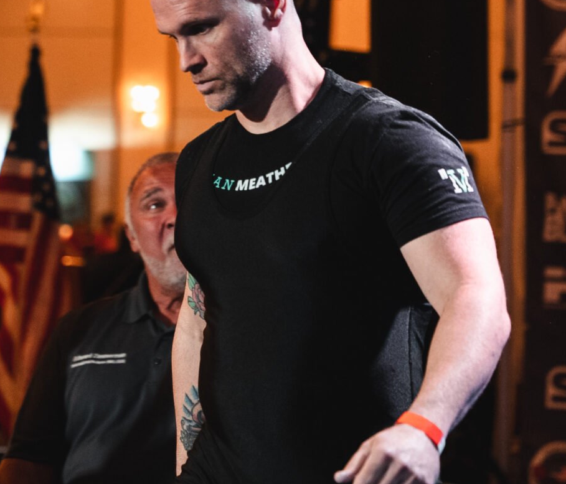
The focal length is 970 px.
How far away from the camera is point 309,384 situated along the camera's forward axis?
1.42 metres

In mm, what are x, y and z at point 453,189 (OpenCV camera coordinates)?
(227, -70, 1304)

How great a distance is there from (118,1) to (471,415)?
9447 millimetres

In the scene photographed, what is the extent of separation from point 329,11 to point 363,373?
261cm

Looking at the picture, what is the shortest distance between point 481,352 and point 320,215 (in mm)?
315

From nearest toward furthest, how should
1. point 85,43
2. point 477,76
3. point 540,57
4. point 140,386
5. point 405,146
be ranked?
point 405,146 < point 140,386 < point 477,76 < point 540,57 < point 85,43

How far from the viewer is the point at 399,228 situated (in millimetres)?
1311

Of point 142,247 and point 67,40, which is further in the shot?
point 67,40

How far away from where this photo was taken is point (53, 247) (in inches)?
174

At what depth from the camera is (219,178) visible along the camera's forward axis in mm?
1583

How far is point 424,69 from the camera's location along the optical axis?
2.94m

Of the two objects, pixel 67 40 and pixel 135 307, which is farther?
pixel 67 40

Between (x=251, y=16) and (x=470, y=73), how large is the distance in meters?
1.84

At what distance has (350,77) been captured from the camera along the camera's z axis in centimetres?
358

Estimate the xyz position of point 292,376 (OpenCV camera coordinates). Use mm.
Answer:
(14, 195, 1427)

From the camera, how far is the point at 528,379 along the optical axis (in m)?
4.18

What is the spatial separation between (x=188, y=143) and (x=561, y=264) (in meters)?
2.71

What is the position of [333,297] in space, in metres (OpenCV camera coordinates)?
(0.07, 0.08, 1.41)

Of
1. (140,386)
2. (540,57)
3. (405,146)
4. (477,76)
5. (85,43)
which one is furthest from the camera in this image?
(85,43)

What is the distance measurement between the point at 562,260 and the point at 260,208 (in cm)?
295

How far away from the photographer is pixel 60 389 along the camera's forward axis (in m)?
2.36

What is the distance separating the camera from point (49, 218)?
14.6ft

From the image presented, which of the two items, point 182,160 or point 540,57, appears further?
point 540,57
